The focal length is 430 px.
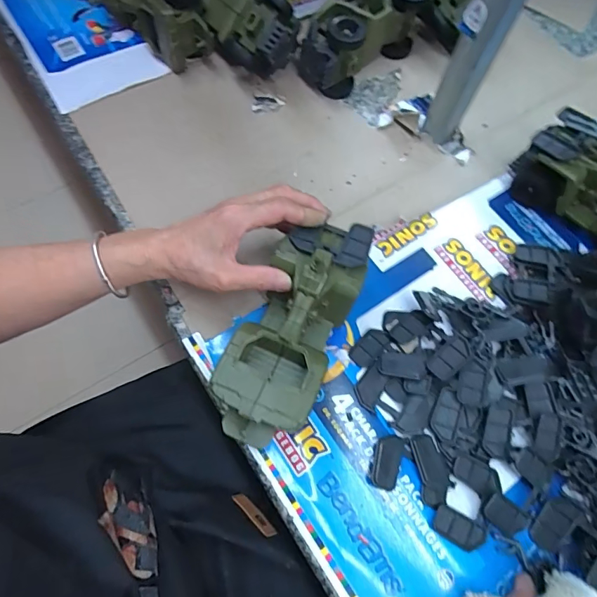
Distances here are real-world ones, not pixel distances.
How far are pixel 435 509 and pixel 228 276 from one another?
10.03 inches

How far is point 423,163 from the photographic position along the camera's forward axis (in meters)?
0.51

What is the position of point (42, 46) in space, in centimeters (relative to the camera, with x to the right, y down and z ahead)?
(-31.3, -30.9, 53.2)

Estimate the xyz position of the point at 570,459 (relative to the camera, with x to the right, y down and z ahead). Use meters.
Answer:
(0.230, 0.136, 0.366)

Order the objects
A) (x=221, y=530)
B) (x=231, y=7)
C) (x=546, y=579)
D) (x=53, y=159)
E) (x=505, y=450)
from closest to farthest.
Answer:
(x=546, y=579) < (x=505, y=450) < (x=221, y=530) < (x=231, y=7) < (x=53, y=159)

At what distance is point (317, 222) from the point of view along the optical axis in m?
0.38

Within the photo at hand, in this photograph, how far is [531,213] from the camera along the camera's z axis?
484mm

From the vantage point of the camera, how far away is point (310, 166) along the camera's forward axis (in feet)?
1.63

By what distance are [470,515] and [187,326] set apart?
292 millimetres

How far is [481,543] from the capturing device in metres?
0.35

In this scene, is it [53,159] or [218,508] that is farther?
[53,159]

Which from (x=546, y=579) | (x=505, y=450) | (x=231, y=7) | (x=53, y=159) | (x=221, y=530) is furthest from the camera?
(x=53, y=159)

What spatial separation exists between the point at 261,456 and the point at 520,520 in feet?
0.71

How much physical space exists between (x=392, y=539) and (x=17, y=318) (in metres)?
0.35

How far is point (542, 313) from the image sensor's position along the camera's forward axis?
1.346 ft

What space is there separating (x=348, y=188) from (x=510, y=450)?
0.999ft

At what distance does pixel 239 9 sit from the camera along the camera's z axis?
500 mm

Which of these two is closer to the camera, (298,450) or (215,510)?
(298,450)

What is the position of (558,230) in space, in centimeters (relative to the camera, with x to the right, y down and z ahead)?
(28.4, -7.5, 47.5)

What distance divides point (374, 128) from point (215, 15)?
231 mm

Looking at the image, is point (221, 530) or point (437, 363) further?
point (221, 530)

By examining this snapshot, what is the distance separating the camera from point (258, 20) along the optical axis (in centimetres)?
47.1

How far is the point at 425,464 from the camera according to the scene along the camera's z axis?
0.36 meters
